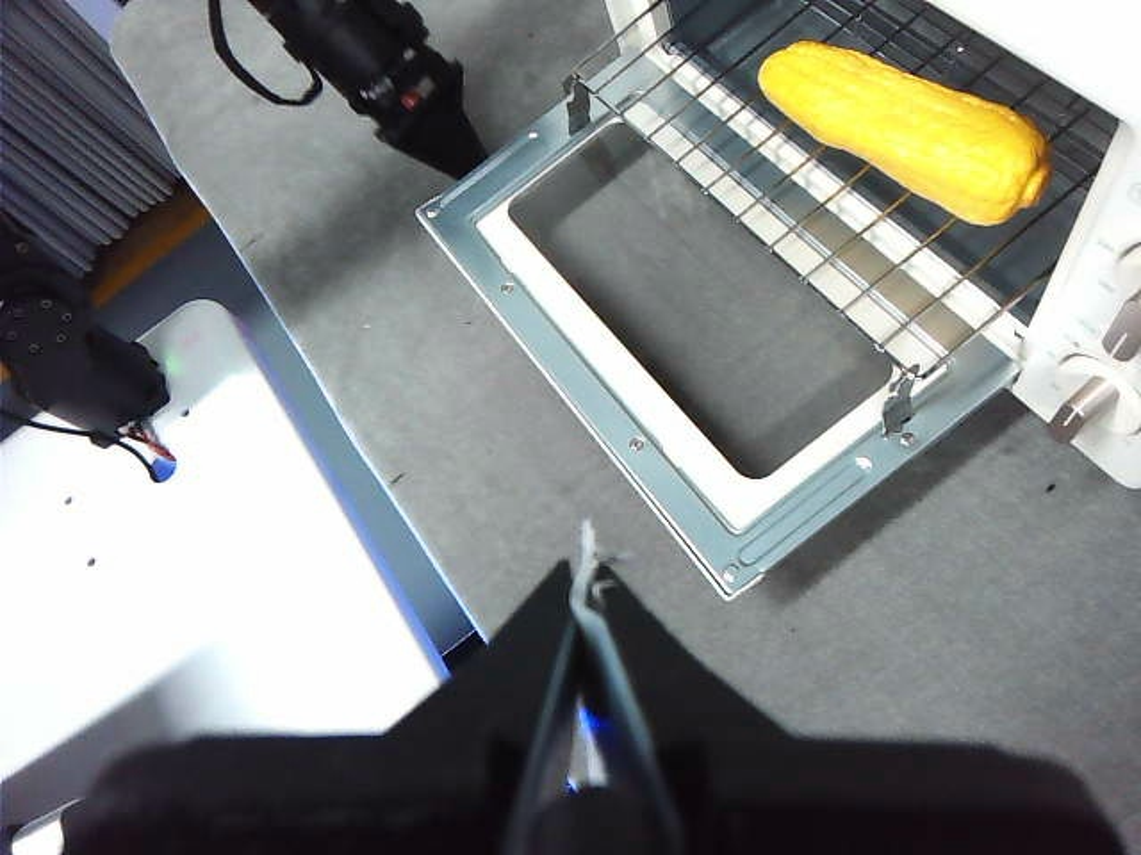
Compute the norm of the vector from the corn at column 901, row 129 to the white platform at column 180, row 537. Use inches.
17.2 in
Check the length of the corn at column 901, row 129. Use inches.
5.2 in
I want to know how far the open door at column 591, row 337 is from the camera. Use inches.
16.3 in
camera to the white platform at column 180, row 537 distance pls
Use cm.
47.8 cm
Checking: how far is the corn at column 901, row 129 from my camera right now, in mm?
322 mm
